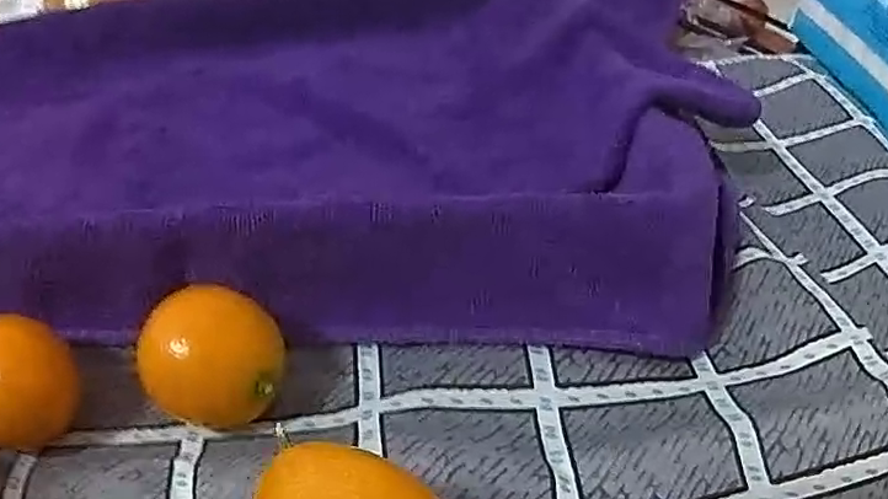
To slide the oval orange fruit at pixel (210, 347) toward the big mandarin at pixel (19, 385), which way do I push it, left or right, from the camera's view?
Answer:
left
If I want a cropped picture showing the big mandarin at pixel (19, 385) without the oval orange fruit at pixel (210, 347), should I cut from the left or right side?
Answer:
right
